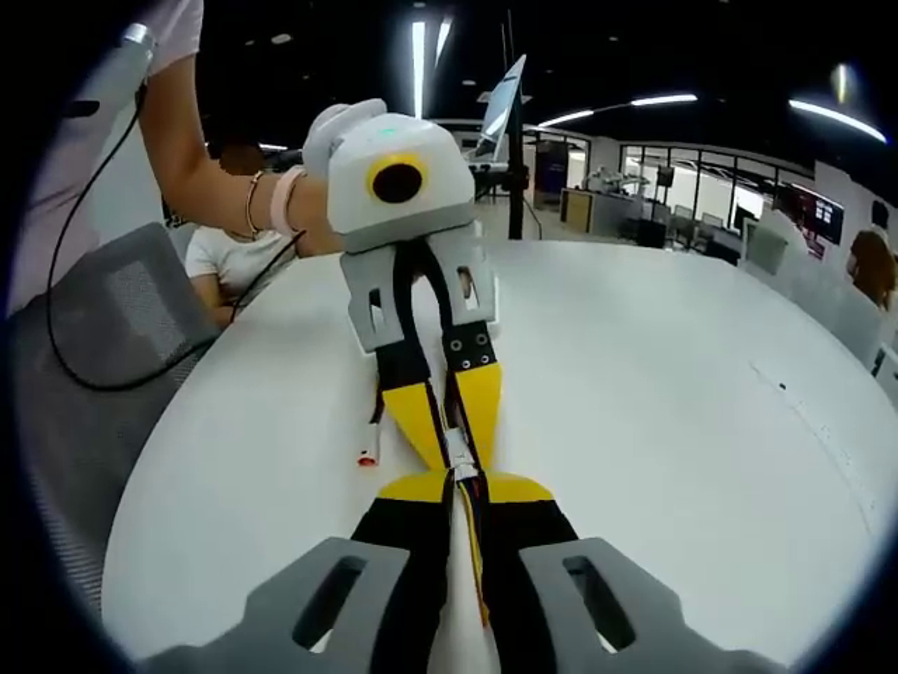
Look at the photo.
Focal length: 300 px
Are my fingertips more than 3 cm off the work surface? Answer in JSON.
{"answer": false}
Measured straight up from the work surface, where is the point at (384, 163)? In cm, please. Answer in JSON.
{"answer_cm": 13.9}
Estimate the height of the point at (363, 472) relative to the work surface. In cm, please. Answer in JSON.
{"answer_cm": 0.0}
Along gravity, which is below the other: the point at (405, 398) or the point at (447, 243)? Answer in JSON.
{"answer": "point at (405, 398)"}
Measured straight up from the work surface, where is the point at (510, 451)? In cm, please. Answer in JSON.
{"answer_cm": 0.0}
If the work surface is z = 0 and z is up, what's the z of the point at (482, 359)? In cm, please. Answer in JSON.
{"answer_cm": 5.2}
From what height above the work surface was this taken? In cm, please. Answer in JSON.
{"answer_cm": 13.1}
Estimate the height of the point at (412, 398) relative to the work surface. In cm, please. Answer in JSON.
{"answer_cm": 4.0}
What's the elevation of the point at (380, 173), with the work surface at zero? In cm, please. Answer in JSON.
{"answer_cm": 13.4}
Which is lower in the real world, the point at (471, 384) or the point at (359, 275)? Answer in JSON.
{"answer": "point at (471, 384)"}
